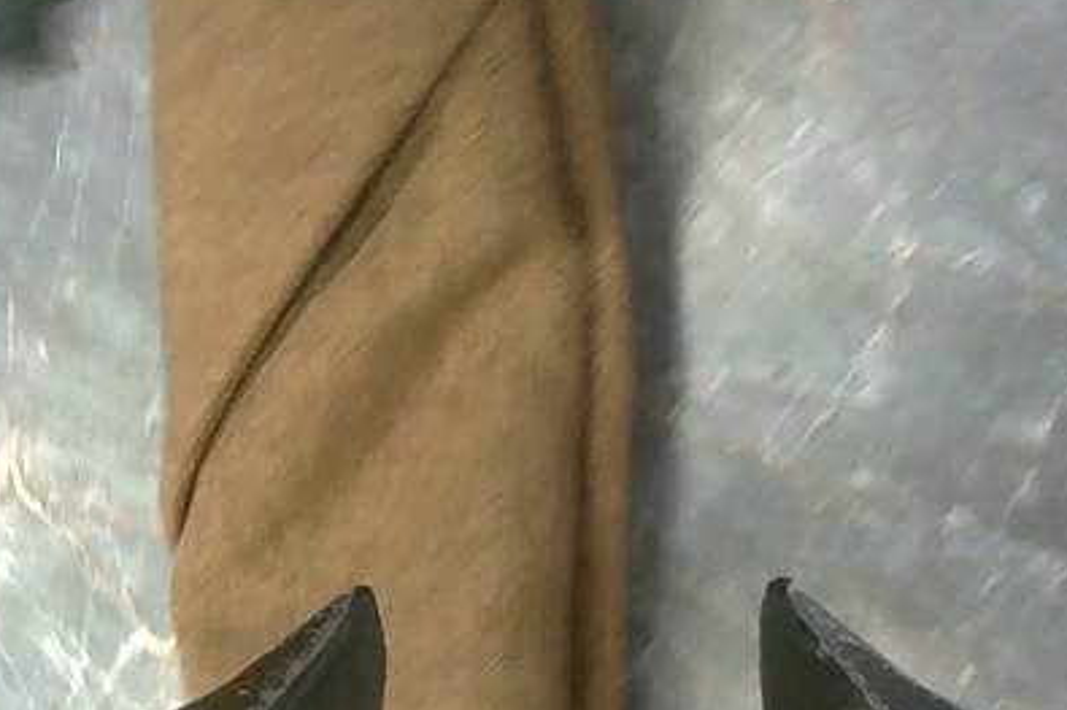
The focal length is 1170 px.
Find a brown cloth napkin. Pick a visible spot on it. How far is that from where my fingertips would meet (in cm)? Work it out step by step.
Where the fingertips would meet: at (570, 616), depth ≈ 15.0 cm
Brown cloth napkin: at (393, 263), depth ≈ 17.1 cm
Forward = object depth − fingertip depth = 17.1 − 15.0 = 2.1 cm
Right of the fingertips ≈ -2.6 cm
Down from the fingertips ≈ -4.9 cm
Distance = √(forward² + right² + down²) = √(2.1² + (-2.6)² + (-4.9)²) = 5.9 cm
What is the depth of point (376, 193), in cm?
16.5
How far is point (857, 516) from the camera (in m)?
0.189
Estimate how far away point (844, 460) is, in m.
0.188
